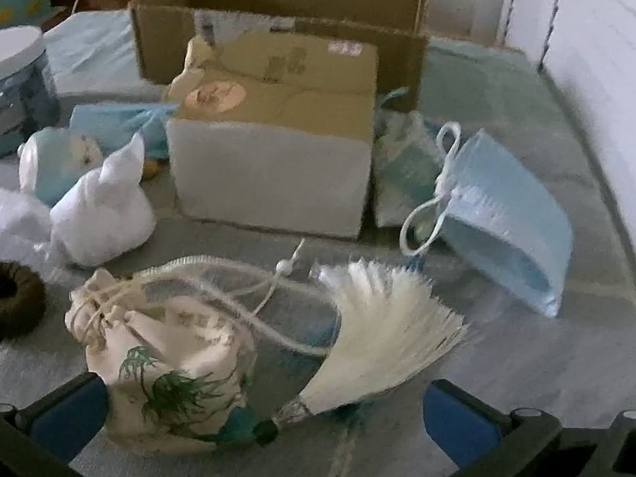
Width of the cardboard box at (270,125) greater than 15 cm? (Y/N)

N

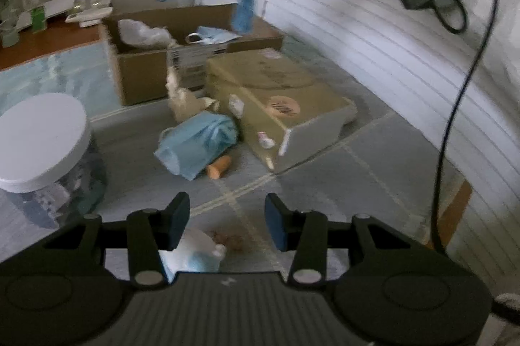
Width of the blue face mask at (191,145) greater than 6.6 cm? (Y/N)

N

